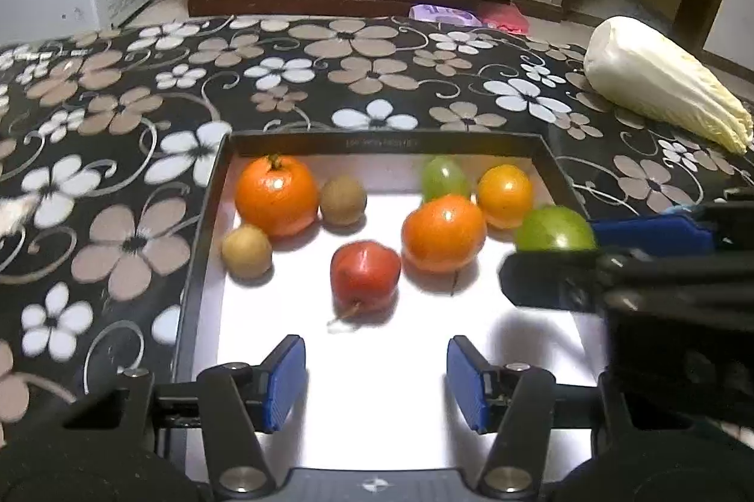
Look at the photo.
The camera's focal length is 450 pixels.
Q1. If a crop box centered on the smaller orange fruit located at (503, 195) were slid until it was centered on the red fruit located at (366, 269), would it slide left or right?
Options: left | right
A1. left

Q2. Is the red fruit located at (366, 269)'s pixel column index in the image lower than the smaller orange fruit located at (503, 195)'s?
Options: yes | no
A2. yes

